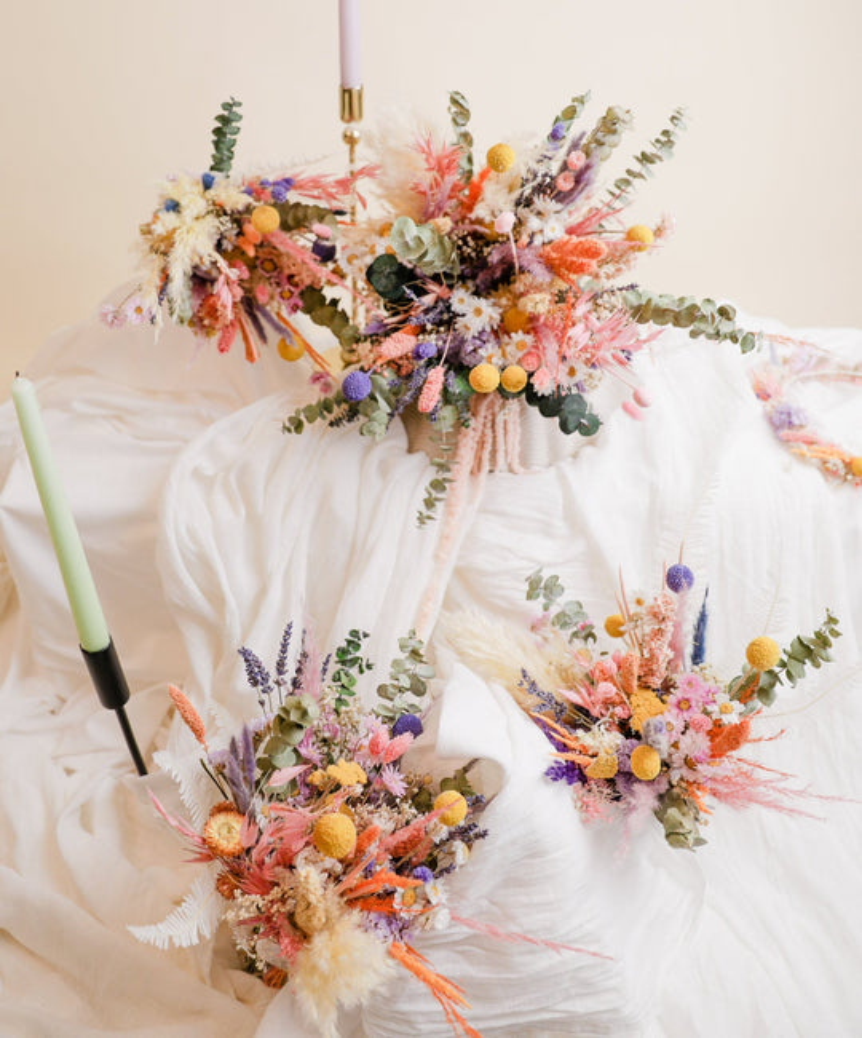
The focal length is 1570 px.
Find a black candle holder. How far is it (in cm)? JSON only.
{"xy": [114, 693], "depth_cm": 121.2}
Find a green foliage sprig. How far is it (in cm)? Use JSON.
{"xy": [690, 316], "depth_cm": 138.4}
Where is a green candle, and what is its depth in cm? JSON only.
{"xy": [59, 522], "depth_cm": 112.1}
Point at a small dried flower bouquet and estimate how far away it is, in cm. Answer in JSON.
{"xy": [647, 705], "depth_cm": 119.8}
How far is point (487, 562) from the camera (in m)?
1.431
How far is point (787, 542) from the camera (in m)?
1.454
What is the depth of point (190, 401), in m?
1.638
